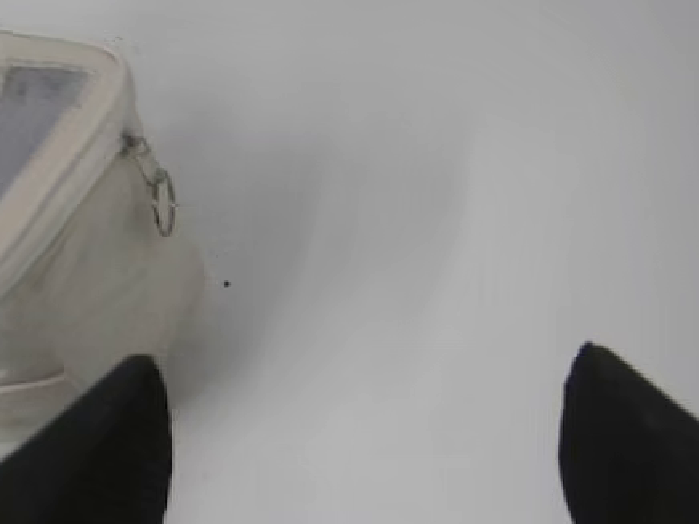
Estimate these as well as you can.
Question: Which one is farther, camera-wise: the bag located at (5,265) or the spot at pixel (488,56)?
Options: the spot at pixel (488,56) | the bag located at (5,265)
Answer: the spot at pixel (488,56)

